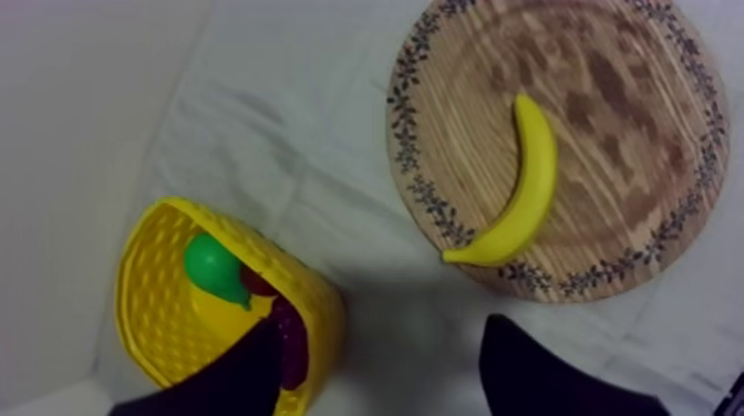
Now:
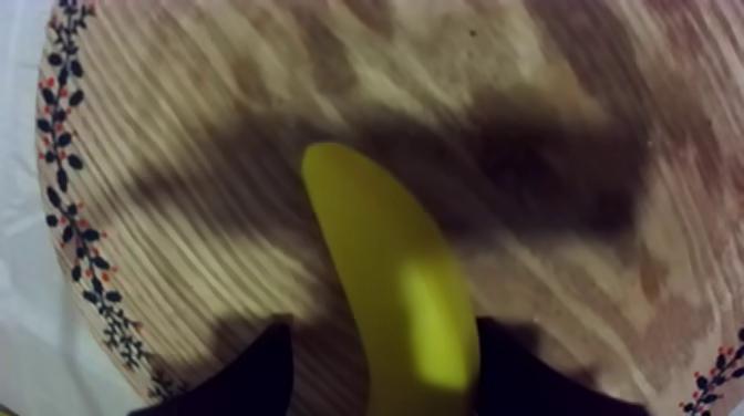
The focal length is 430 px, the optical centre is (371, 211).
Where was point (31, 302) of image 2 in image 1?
[322, 122]
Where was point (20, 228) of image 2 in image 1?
[340, 82]
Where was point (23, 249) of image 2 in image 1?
[336, 93]
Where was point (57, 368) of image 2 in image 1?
[314, 165]
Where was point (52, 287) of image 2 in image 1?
[348, 114]
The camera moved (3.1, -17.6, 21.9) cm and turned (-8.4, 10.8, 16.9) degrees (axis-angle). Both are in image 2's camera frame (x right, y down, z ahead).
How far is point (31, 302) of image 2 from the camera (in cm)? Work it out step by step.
Same point in image 1: (322, 122)
Lens distortion: too large to triangulate
Depth ~ 18.4 cm
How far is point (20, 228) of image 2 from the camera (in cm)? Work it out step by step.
Same point in image 1: (340, 82)
Lens distortion: too large to triangulate
Depth ~ 17.1 cm
